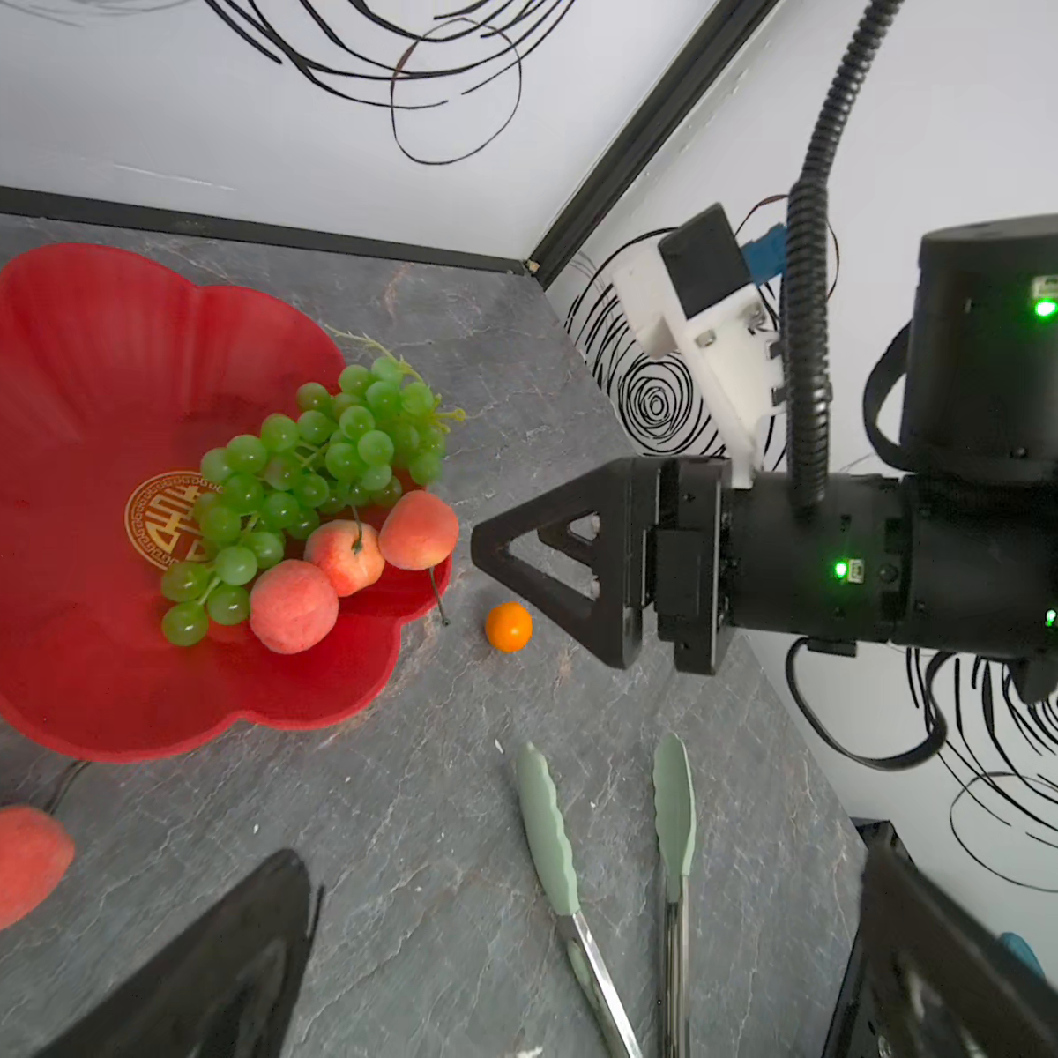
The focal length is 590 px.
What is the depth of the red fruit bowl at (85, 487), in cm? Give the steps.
True size ~ 22.9 cm
Edge pixels: (19, 257), (164, 756)
Size in pixels = sqrt((164 - 19)**2 + (756 - 257)**2) = 520 px
Distance from the camera = focal length * true size / size in pixels = 590 * 22.9 / 520 = 26.0 cm
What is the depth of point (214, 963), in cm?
7.2
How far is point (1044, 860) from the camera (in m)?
0.581
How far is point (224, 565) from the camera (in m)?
0.288
